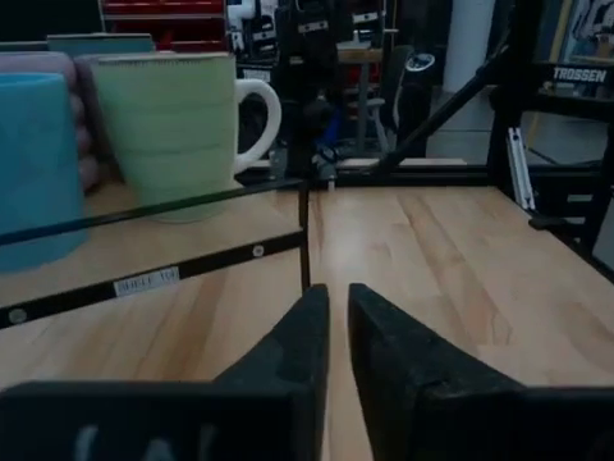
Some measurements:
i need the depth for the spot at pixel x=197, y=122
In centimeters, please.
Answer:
24.5 centimeters
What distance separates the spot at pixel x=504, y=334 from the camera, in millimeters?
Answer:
393 millimeters
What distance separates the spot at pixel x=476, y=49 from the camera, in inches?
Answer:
171.3 inches
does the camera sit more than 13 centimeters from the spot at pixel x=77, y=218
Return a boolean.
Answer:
true
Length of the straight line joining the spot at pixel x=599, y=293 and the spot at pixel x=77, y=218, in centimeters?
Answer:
51.0 centimeters
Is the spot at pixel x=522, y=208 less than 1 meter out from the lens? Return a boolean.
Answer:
true
